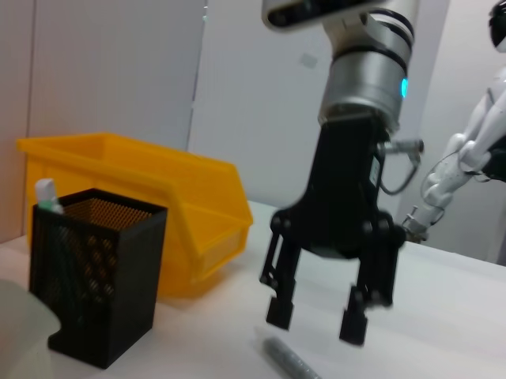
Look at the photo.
Relative to the camera, the pen holder sits at a depth of 33.2 cm.
The width across the pen holder works out to 9.7 cm.
